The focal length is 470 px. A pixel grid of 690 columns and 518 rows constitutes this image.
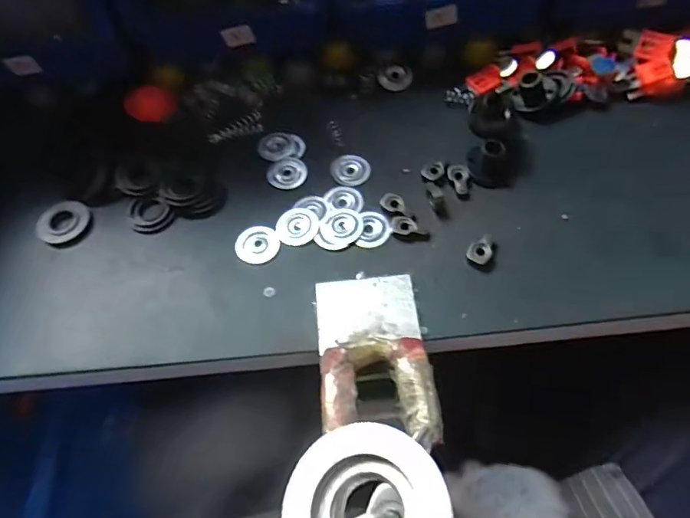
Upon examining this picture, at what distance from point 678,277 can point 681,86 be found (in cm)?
19.9

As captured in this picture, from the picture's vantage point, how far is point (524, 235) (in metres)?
0.383

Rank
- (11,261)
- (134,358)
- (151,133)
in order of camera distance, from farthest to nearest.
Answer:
(151,133) → (11,261) → (134,358)

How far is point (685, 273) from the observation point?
362 mm

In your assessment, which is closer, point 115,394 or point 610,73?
point 610,73

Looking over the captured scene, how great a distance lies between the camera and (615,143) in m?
0.417

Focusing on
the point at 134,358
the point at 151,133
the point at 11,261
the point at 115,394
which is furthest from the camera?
the point at 115,394

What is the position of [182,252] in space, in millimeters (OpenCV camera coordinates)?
(-136, -5, 394)

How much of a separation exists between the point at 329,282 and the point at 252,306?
2.46 inches

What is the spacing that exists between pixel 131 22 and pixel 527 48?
1.261ft

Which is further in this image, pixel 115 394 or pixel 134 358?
pixel 115 394

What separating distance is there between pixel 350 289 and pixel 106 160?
0.833ft

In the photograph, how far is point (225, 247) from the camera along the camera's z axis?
39.2 centimetres

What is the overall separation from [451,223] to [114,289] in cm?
27.9

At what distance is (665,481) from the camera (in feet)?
1.285

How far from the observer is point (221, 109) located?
46.6 cm

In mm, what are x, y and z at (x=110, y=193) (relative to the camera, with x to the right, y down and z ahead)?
(-209, -58, 420)

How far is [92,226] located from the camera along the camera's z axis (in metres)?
0.413

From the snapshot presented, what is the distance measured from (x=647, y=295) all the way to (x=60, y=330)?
44.9 cm

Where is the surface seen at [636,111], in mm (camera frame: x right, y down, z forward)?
(268, -136, 433)

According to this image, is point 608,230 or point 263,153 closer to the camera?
point 608,230

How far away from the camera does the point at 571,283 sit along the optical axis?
1.189 ft

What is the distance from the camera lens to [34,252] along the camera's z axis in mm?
403
